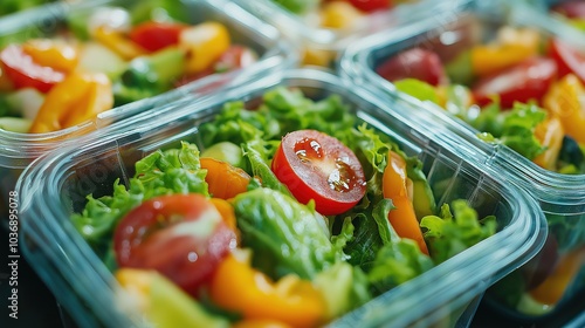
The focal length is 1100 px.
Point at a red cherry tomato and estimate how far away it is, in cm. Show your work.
Pixel: (174, 239)
Opposite edges: (114, 234), (234, 244)
Apparent span = sqrt((234 - 114)^2 + (244 - 234)^2) = 120 px
True span: about 3.3 cm
Depth = focal length * true span / apparent span = 1100 * 3.3 / 120 = 30.2 cm
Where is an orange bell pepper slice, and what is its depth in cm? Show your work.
Pixel: (401, 200)
Opposite edges: (389, 151), (422, 252)
Apparent span = sqrt((422 - 389)^2 + (252 - 151)^2) = 106 px
True span: about 3.4 cm
Depth = focal length * true span / apparent span = 1100 * 3.4 / 106 = 35.3 cm
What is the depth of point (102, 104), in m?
0.384
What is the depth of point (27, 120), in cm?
38.8
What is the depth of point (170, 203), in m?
0.312
